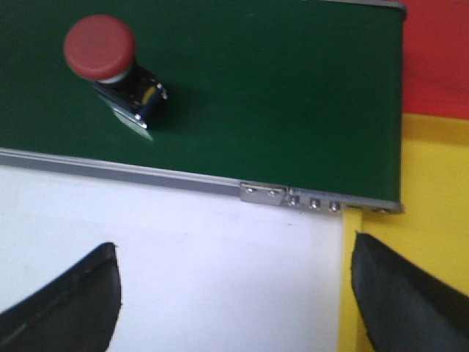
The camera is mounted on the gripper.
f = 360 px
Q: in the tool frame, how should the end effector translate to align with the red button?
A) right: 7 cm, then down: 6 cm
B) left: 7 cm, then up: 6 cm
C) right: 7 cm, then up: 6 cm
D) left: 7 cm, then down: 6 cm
B
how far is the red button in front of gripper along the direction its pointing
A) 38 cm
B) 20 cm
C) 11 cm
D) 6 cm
C
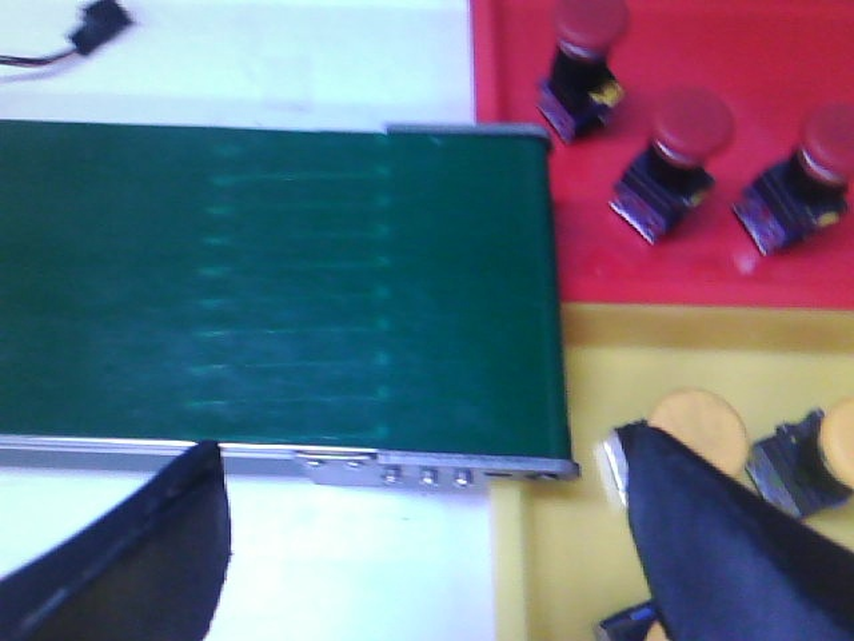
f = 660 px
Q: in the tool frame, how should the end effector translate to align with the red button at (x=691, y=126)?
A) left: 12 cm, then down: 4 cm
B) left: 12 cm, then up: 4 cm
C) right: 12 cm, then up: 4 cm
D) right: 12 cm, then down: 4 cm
C
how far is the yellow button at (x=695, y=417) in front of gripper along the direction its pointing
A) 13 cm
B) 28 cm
A
